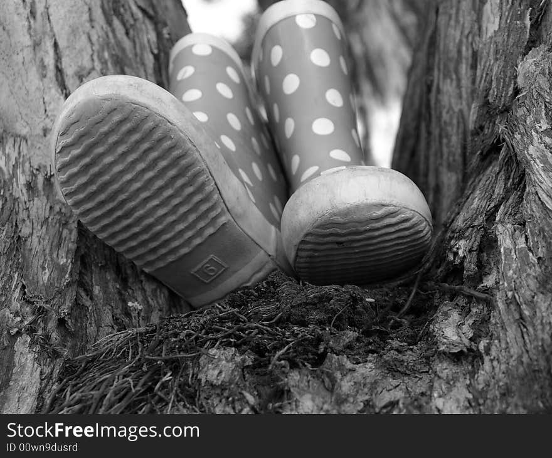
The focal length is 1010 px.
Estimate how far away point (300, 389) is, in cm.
48.5
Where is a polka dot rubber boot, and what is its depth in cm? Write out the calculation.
Pixel: (160, 190)
Edges: (68, 98), (254, 282)
Span in pixels = sqrt((254 - 68)^2 + (282 - 98)^2) = 262 px
True span: about 14.8 cm
Distance from the camera = focal length * true span / span in pixels = 1010 * 14.8 / 262 = 57.1 cm
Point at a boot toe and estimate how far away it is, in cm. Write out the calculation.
Pixel: (357, 226)
Edges: (283, 238), (429, 216)
Span in pixels = sqrt((429 - 283)^2 + (238 - 216)^2) = 148 px
True span: about 8.4 cm
Distance from the camera = focal length * true span / span in pixels = 1010 * 8.4 / 148 = 57.3 cm
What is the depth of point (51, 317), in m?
0.572
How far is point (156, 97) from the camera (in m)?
0.552
